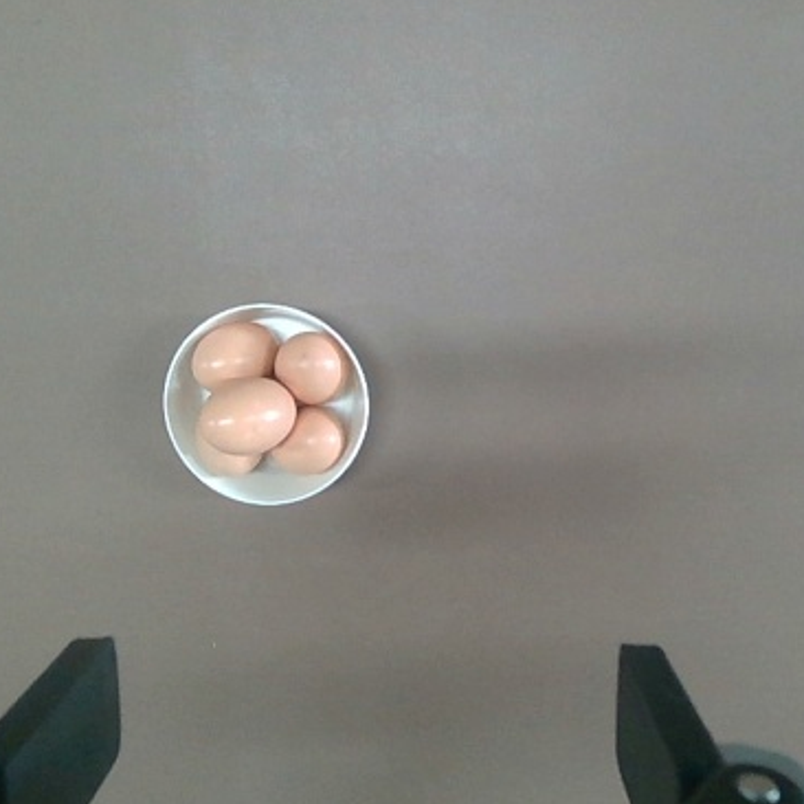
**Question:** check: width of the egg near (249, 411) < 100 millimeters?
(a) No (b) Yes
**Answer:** (b)

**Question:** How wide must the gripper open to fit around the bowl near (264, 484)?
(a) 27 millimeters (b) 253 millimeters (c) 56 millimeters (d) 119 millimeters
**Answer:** (d)

